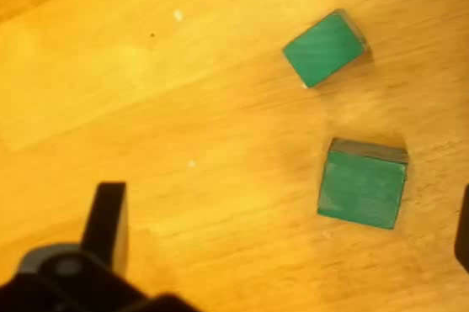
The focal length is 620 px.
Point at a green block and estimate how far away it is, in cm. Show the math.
Position in the image: (364, 177)
Opposite edges: (324, 174), (402, 191)
Apparent span = sqrt((402 - 324)**2 + (191 - 174)**2) = 80 px
True span ~ 3.9 cm
Depth = focal length * true span / apparent span = 620 * 3.9 / 80 = 30.2 cm
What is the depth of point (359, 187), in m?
0.32
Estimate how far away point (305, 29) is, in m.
0.33
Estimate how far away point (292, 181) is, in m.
0.36
